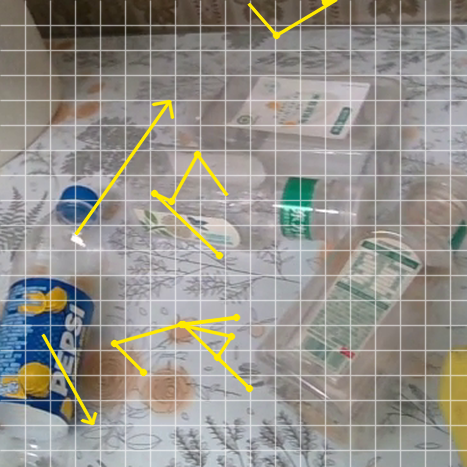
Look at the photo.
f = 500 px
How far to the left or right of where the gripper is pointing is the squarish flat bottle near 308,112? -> 0.089 m to the right
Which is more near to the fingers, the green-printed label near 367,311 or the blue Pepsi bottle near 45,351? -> The green-printed label
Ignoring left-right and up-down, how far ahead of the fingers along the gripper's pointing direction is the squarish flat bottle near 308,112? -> 0.272 m
